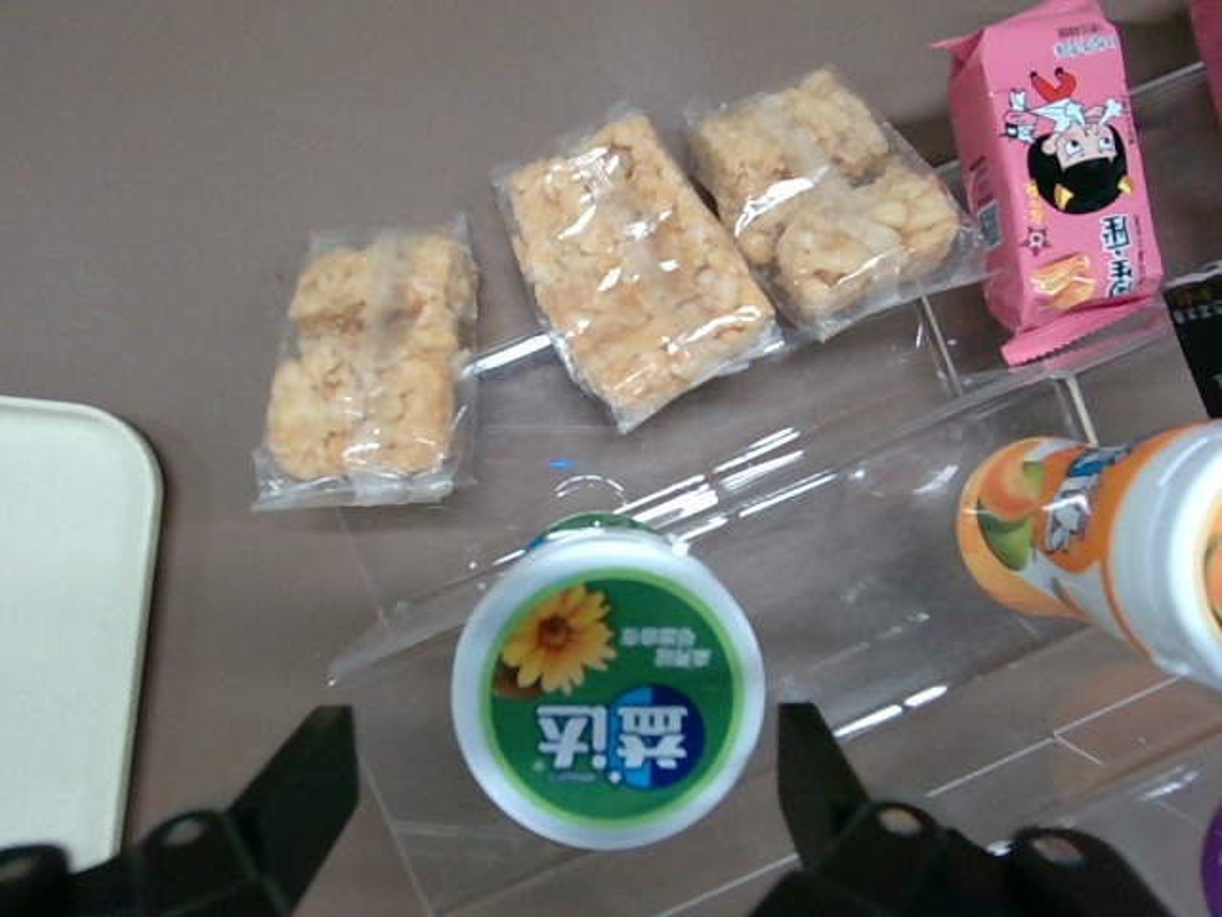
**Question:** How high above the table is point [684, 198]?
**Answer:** 40 mm

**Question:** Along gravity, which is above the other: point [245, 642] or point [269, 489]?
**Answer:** point [269, 489]

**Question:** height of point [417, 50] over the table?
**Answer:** 0 mm

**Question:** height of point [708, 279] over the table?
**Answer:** 50 mm

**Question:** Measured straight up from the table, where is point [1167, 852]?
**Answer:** 135 mm

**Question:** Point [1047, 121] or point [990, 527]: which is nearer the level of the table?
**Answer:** point [1047, 121]

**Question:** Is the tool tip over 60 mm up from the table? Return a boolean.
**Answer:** true

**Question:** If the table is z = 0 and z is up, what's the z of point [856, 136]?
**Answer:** 36 mm

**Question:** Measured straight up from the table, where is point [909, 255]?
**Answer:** 60 mm

